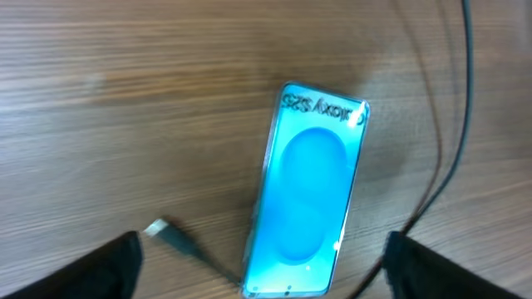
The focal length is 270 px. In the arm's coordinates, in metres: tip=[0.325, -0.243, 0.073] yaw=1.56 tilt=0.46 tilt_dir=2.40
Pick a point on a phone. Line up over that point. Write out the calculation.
Phone: pixel (320, 117)
Spot straight below the gripper: (223, 187)
Gap right in the picture ~ 0.065 m
Gap up in the picture ~ 0.046 m
Picture right, in the arm's axes = (cos(yaw), sin(yaw)) = (cos(1.56), sin(1.56)) = (0.011, 1.000)
Picture up, in the arm's axes = (-sin(yaw), cos(yaw)) = (-1.000, 0.011)
Move = gap right * picture right + gap up * picture up = 0.065 * (0.011, 1.000) + 0.046 * (-1.000, 0.011) = (-0.045, 0.066) m
Goal = tip + move = (0.325, -0.243) + (-0.045, 0.066) = (0.280, -0.177) m
Distance to move = sqrt((-0.045)**2 + 0.066**2) = 0.080 m
Lined up before the move (within 0.02 m)? 0.080 >= 0.02, so no
